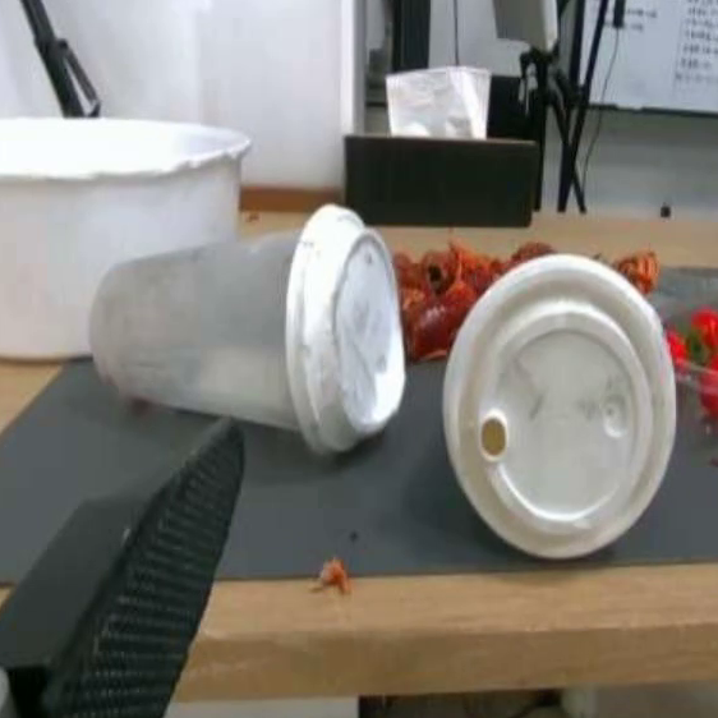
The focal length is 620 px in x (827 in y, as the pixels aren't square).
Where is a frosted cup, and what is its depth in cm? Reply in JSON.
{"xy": [274, 331], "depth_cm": 26.7}
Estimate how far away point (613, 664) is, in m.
0.233
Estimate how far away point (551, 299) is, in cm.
22.9
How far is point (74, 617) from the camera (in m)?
0.076
